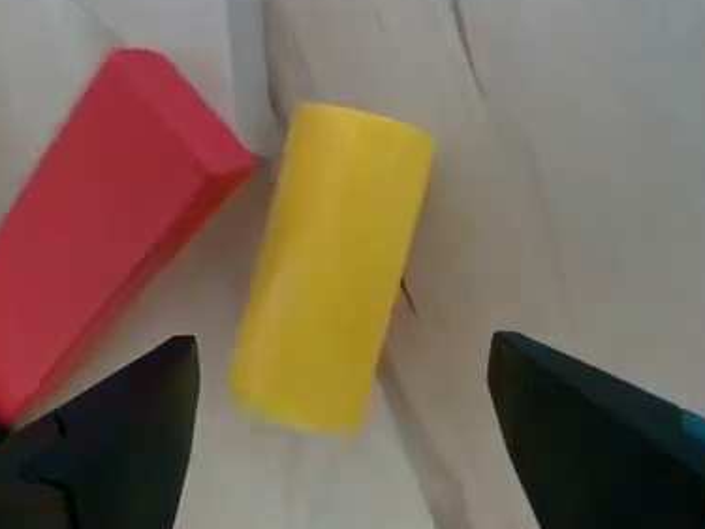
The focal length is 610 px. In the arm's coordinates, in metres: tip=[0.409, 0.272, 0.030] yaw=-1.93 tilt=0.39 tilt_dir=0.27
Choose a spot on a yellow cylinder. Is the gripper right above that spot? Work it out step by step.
Yellow cylinder: at (331, 264)
Where the gripper would land: (345, 358)
Gap right in the picture: about -0.003 m
Gap up in the picture: about 0.018 m
Picture right, in the arm's axes = (cos(yaw), sin(yaw)) = (cos(-1.93), sin(-1.93)) = (-0.352, -0.936)
Picture up, in the arm's axes = (-sin(yaw), cos(yaw)) = (0.936, -0.352)
Move = gap right * picture right + gap up * picture up = -0.003 * (-0.352, -0.936) + 0.018 * (0.936, -0.352) = (0.018, -0.004) m
Goal = tip + move = (0.409, 0.272) + (0.018, -0.004) = (0.427, 0.268) m
Length of the move = sqrt(0.018^2 + (-0.004)^2) = 0.018 m
Lined up (within 0.02 m)? 0.018 < 0.02, so yes
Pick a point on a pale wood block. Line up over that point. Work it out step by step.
Pale wood block: at (168, 6)
Where the gripper would land: (345, 358)
Gap right in the picture: about -0.032 m
Gap up in the picture: about 0.066 m
Picture right, in the arm's axes = (cos(yaw), sin(yaw)) = (cos(-1.93), sin(-1.93)) = (-0.352, -0.936)
Picture up, in the arm's axes = (-sin(yaw), cos(yaw)) = (0.936, -0.352)
Move = gap right * picture right + gap up * picture up = -0.032 * (-0.352, -0.936) + 0.066 * (0.936, -0.352) = (0.073, 0.007) m
Goal = tip + move = (0.409, 0.272) + (0.073, 0.007) = (0.482, 0.279) m
Length of the move = sqrt(0.073^2 + 0.007^2) = 0.073 m
Lined up before the move (within 0.02 m)? 0.073 >= 0.02, so no
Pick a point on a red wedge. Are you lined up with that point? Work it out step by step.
Red wedge: at (83, 232)
Where the gripper would land: (345, 358)
Gap right in the picture: about -0.047 m
Gap up in the picture: about 0.024 m
Picture right, in the arm's axes = (cos(yaw), sin(yaw)) = (cos(-1.93), sin(-1.93)) = (-0.352, -0.936)
Picture up, in the arm's axes = (-sin(yaw), cos(yaw)) = (0.936, -0.352)
Move = gap right * picture right + gap up * picture up = -0.047 * (-0.352, -0.936) + 0.024 * (0.936, -0.352) = (0.039, 0.036) m
Goal = tip + move = (0.409, 0.272) + (0.039, 0.036) = (0.448, 0.308) m
Length of the move = sqrt(0.039^2 + 0.036^2) = 0.053 m
Lined up (within 0.02 m)? 0.053 >= 0.02, so no
